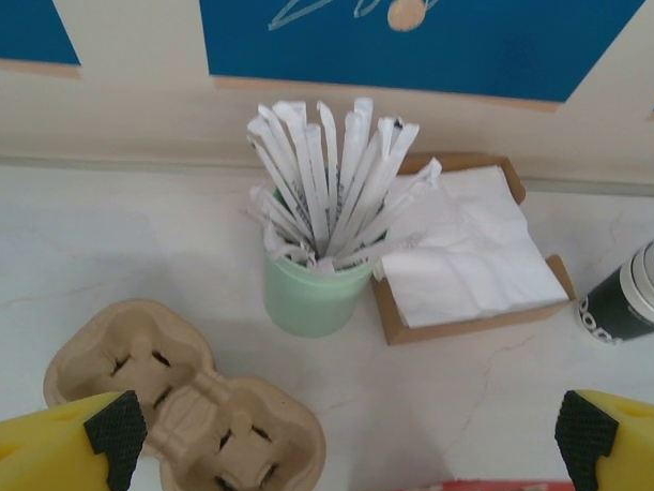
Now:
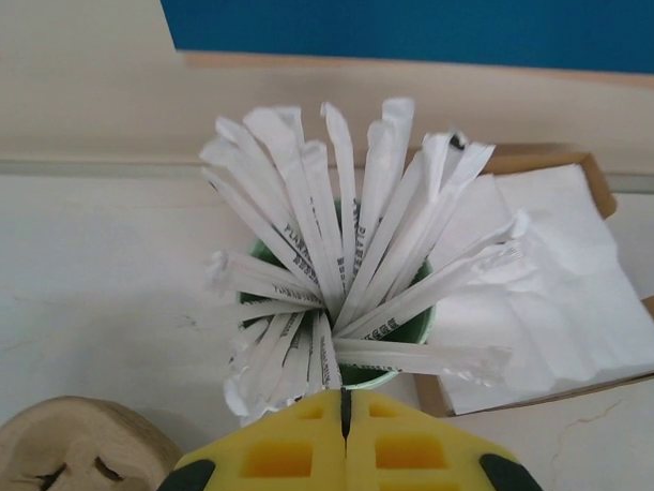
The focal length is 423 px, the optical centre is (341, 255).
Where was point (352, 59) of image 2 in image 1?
[333, 84]
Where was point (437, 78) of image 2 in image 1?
[392, 99]
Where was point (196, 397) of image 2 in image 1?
[215, 328]
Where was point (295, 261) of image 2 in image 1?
[297, 209]
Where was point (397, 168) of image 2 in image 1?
[363, 144]
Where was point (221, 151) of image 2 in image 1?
[258, 125]
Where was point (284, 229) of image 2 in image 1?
[291, 183]
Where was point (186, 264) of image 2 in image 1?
[206, 235]
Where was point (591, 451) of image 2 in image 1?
[512, 369]
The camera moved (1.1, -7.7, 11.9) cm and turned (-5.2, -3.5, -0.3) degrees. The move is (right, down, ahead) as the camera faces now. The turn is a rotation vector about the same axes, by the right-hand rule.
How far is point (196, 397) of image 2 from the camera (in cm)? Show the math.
Same point in image 1: (215, 328)
Lens distortion: small
With the camera's turn undone = (215, 328) rotated by (5.2, 3.5, 0.3) degrees = (244, 288)
Disparity in y = 288 - 397 = -109 px
Pixels from centre = 288 - 255 = 33 px
Depth = (focal length * move down - pixels from centre * move ahead) / disparity = (423 * (-7.7) - 33 * 11.9) / (-109) = (-3257.1 - 392.7) / (-109) = -3649.8 / (-109) = 33.5 cm
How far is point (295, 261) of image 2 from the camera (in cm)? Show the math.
Same point in image 1: (297, 209)
Lens distortion: small
With the camera's turn undone = (297, 209) rotated by (5.2, 3.5, 0.3) degrees = (323, 170)
Disparity in y = 170 - 261 = -91 px
Pixels from centre = 170 - 255 = -85 px
Depth = (focal length * move down - pixels from centre * move ahead) / disparity = (423 * (-7.7) - (-85) * 11.9) / (-91) = (-3257.1 - (-1011.5)) / (-91) = -2245.6 / (-91) = 24.7 cm
